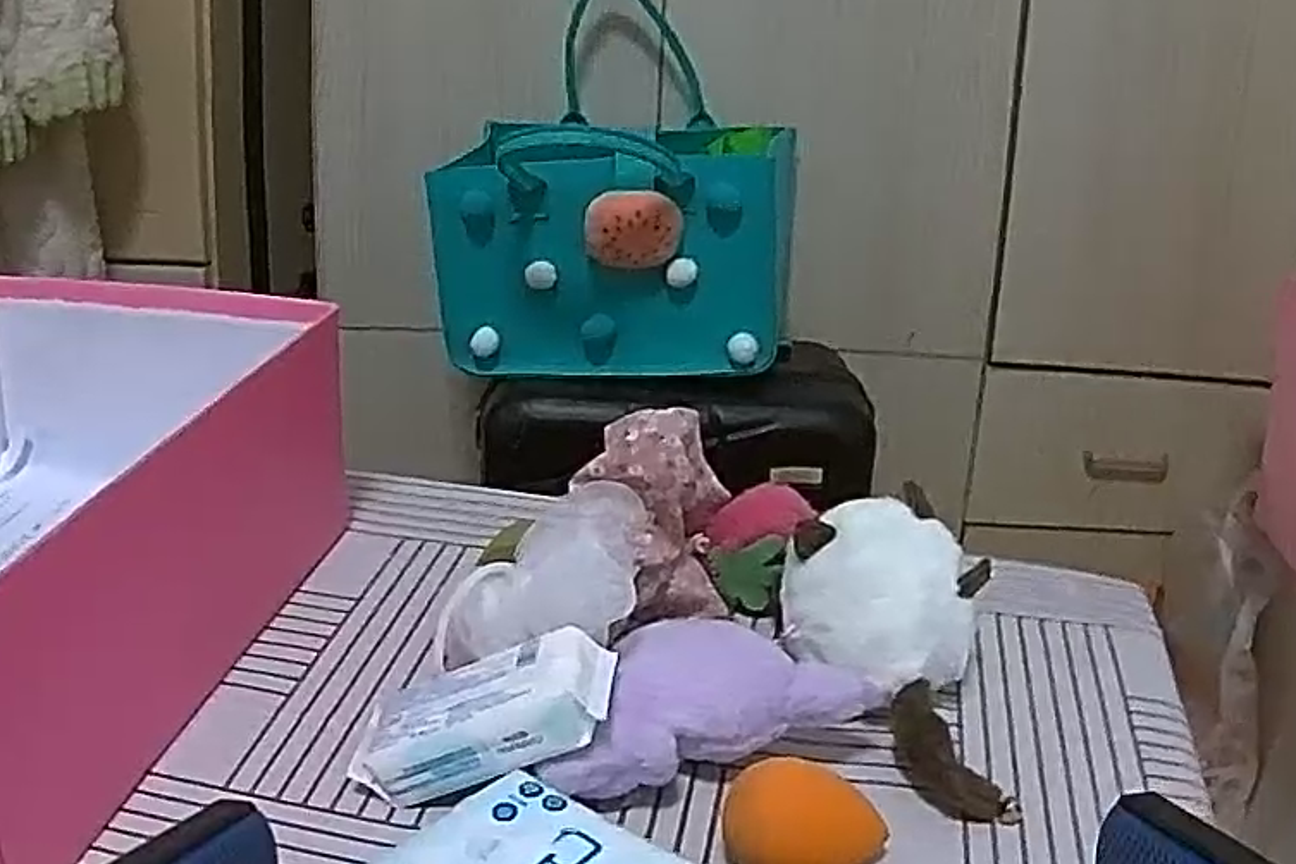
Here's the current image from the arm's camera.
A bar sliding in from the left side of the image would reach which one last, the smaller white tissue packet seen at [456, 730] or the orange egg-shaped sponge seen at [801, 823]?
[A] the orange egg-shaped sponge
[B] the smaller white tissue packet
[A] the orange egg-shaped sponge
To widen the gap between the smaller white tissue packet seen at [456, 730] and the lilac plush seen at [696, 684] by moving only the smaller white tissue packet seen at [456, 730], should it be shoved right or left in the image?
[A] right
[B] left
[B] left
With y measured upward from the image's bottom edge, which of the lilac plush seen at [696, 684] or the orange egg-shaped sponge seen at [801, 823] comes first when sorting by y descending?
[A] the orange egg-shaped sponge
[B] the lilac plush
[B] the lilac plush
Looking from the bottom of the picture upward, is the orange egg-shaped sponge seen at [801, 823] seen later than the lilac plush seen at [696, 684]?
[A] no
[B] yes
[A] no
